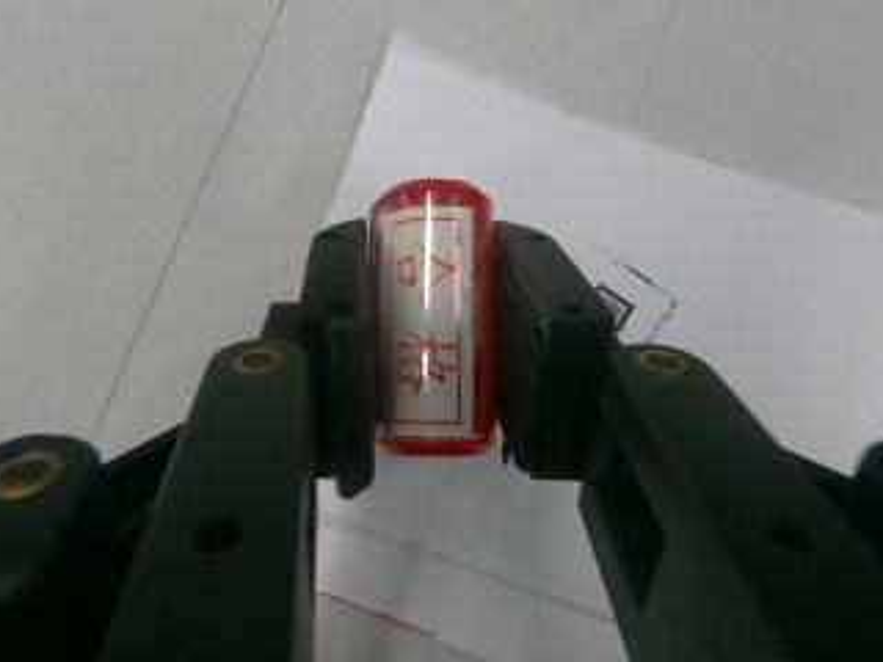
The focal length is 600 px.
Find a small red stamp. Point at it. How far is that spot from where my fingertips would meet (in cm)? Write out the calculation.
Where the fingertips would meet: at (413, 305), depth ≈ 10.8 cm
Small red stamp: at (431, 332), depth ≈ 10.1 cm
Ahead = object depth - fingertip depth = 10.1 - 10.8 = -0.7 cm
Right of the fingertips ≈ 0.3 cm
Down from the fingertips ≈ 0.5 cm
Distance = √(ahead² + right² + down²) = √((-0.7)² + 0.3² + 0.5²) = 0.9 cm
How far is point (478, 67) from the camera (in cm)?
14.6
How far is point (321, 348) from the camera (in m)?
0.09
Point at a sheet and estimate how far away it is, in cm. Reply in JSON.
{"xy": [751, 277], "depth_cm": 13.8}
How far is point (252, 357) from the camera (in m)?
0.08
